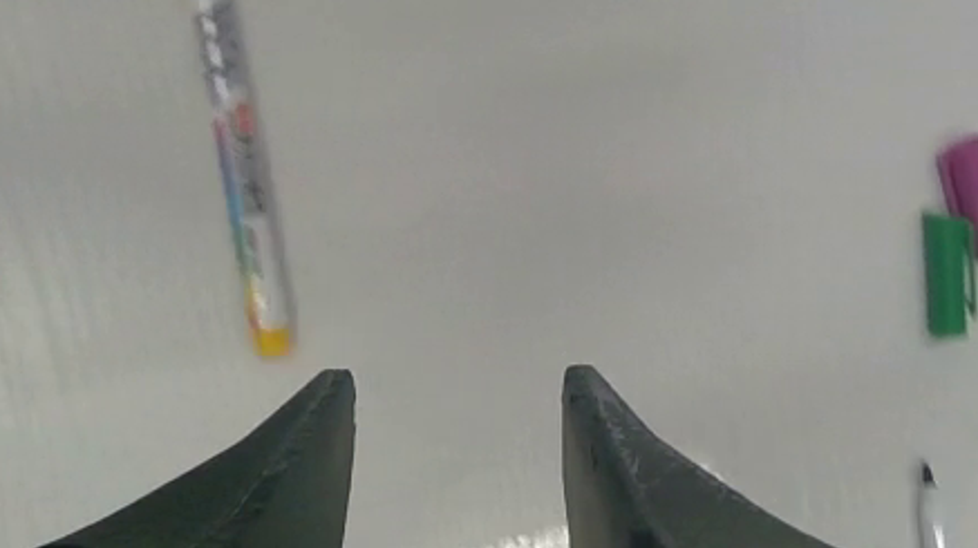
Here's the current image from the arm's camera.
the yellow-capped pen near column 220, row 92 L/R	left
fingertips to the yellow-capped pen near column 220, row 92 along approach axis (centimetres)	10.5
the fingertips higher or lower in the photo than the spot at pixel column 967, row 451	higher
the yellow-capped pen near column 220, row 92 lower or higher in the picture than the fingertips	higher
